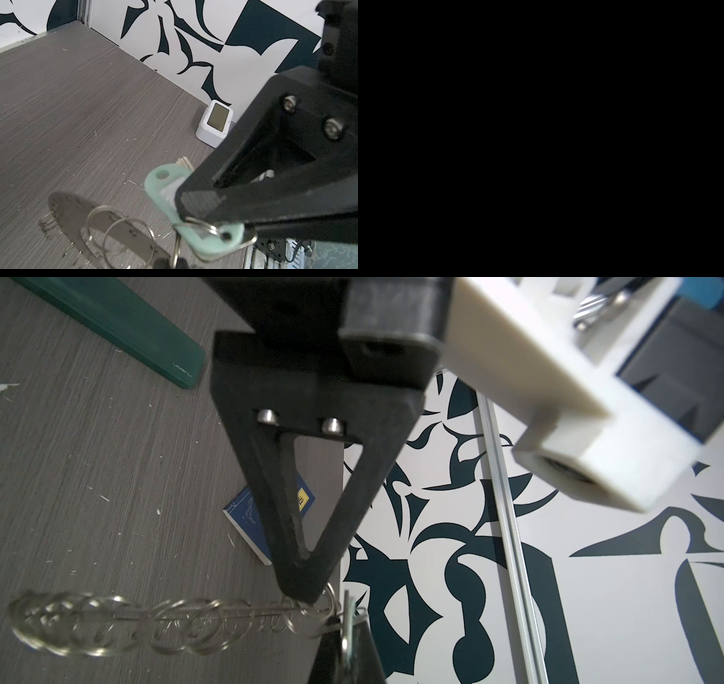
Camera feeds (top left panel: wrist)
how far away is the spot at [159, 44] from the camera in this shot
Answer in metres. Around 0.80 m.
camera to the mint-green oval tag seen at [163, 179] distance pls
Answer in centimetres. Around 10 cm.
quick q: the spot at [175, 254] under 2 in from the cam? No.
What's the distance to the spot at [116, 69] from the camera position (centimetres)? Around 70 cm.
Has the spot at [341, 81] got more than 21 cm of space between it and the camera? No.
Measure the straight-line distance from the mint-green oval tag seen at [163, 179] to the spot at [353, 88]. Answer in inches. Around 3 in.
